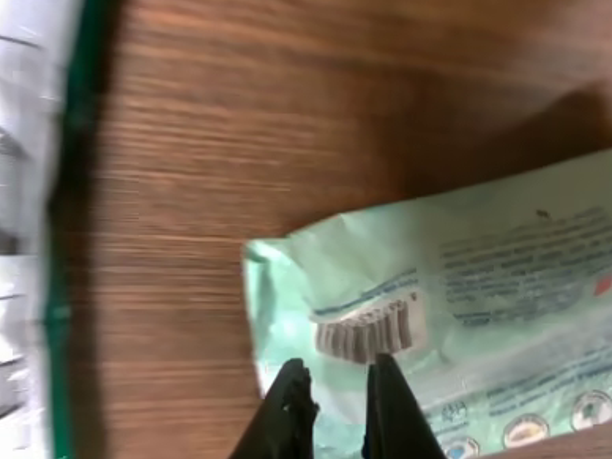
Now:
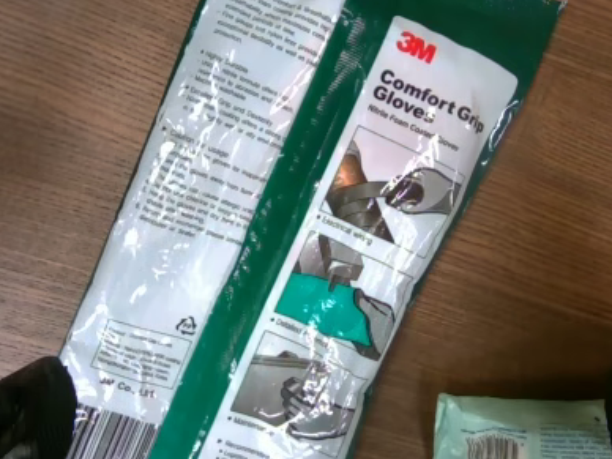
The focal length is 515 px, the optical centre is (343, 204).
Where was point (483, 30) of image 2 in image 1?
out of view
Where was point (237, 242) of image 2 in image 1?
out of view
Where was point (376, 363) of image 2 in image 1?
[23, 258]
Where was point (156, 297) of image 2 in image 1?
out of view
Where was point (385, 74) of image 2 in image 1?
out of view
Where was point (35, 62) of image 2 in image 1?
out of view
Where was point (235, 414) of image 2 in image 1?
out of view
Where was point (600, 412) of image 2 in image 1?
on the gripper
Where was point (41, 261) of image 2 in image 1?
out of view
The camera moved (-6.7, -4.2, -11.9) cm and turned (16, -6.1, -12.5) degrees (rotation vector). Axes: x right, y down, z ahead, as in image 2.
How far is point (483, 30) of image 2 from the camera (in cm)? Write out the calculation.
Same point in image 1: out of view, so can't triangulate
Depth ≈ 21.8 cm
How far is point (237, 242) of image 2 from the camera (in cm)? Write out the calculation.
Same point in image 1: out of view, so can't triangulate
Depth ≈ 21.1 cm
